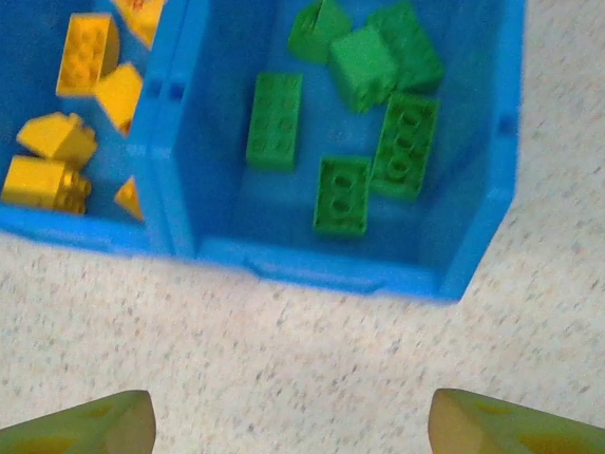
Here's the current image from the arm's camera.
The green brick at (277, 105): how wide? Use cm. 3.1 cm
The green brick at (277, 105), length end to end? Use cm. 6.6 cm
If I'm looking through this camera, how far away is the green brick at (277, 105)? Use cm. 27.8 cm
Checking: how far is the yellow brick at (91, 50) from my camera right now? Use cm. 29.7 cm
